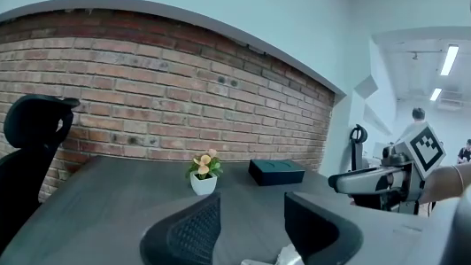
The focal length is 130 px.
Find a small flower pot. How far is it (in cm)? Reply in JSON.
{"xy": [201, 186], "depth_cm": 38.3}
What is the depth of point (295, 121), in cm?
97.9
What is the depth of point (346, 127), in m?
1.111
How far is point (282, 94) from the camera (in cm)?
87.5
